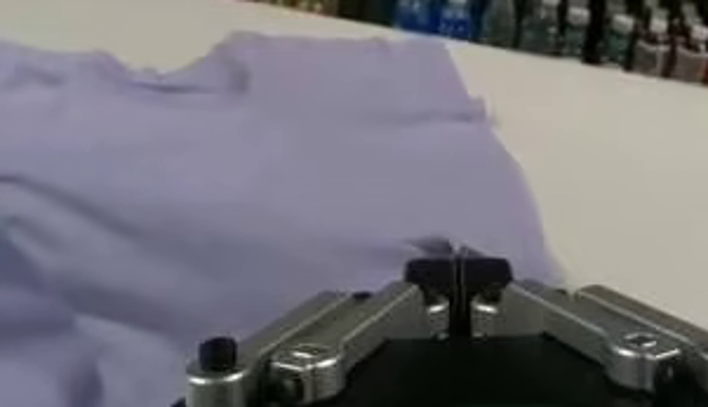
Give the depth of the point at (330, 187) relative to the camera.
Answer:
15.9 inches
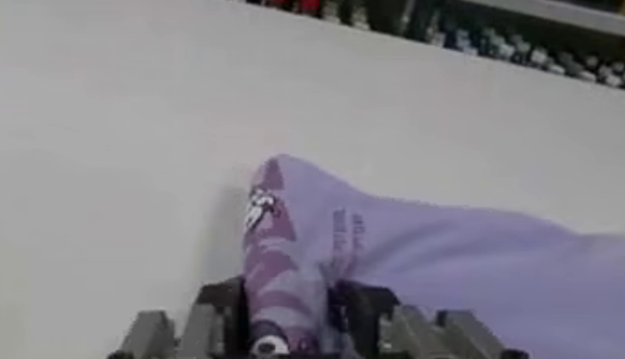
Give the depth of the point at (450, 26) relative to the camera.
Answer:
54.1 inches
